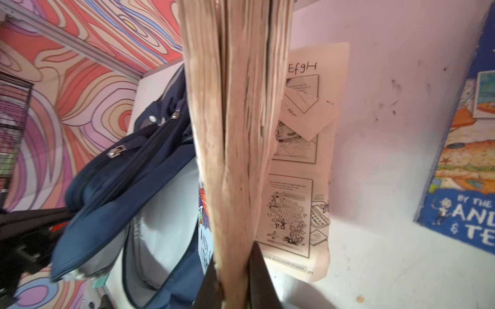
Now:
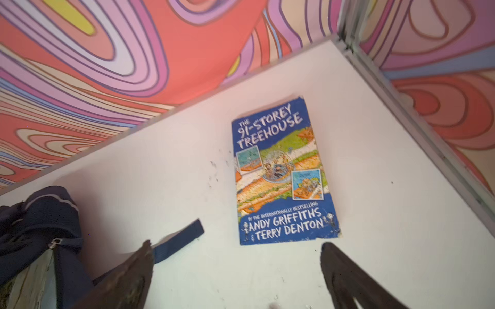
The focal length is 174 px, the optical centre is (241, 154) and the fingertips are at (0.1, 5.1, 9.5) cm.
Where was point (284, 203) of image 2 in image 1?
out of view
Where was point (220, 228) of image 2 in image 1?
[377, 185]
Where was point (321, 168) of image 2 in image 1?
out of view
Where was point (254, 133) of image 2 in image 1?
out of view
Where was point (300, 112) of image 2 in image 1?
out of view
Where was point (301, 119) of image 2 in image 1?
out of view
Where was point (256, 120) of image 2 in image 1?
out of view
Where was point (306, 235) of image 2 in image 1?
out of view
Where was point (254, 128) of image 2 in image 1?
out of view
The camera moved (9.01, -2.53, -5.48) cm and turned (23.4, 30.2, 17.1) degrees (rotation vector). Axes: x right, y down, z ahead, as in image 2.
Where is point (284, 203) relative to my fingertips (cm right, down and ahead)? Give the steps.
Same point in image 1: out of view, so can't triangulate
Depth ≈ 25.2 cm
Right of the camera ≈ 6.3 cm
Down from the camera ≈ 6.6 cm
Offset = (right, down, depth) − fingertips = (6.3, 6.6, 25.2) − (0.1, 5.1, 9.5) = (6.2, 1.5, 15.7) cm
Would closing now pinch that exact spot? no
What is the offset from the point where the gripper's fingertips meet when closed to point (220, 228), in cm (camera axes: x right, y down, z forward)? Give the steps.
Same point in image 1: (377, 185)
Lens distortion: small
Corrected for the turn = (377, 185) rotated by (-23.4, -30.2, -17.1) degrees = (284, 225)
Disparity in x = 284 − 220 = 64 px
Pixels from centre = 284 − 241 = 43 px
Depth = (focal length × move right − pixels from centre × move ahead) ÷ disparity = (174 × 9.01 − 43 × (-5.48)) ÷ 64 = (1567.74 − (-235.64)) ÷ 64 = 1803.38 ÷ 64 = 28.2 cm
Right of the camera ≈ -3.4 cm
Down from the camera ≈ 11.2 cm
Offset = (right, down, depth) − fingertips = (-3.4, 11.2, 28.2) − (0.1, 5.1, 9.5) = (-3.5, 6.1, 18.7) cm
Would closing now pinch that exact spot? no
